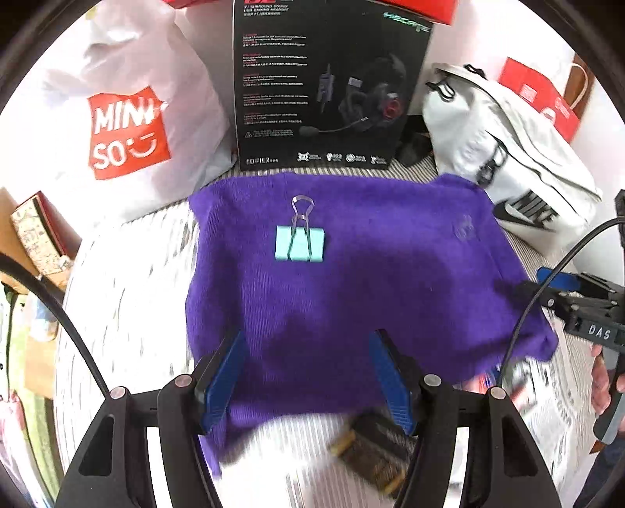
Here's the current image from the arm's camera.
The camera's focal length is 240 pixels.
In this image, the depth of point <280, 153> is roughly 26.9 cm.
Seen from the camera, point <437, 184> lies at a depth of 25.2 cm.
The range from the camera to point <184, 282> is 19.6 cm.
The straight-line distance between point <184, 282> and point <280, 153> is 18.8 cm.
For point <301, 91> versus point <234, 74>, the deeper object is point <301, 91>.
